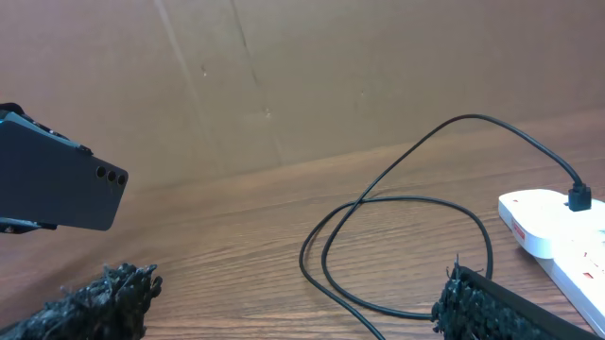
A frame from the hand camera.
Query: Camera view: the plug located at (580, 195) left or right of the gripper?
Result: right
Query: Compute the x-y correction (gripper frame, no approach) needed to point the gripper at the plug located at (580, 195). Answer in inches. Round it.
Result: right by 9 in, then down by 2 in
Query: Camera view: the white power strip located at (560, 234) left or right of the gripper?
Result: right
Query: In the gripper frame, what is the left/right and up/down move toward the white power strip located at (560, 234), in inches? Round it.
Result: right by 9 in, then down by 3 in
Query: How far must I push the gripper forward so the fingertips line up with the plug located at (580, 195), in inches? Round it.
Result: 6 in
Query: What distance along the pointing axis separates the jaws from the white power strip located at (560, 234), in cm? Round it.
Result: 14 cm
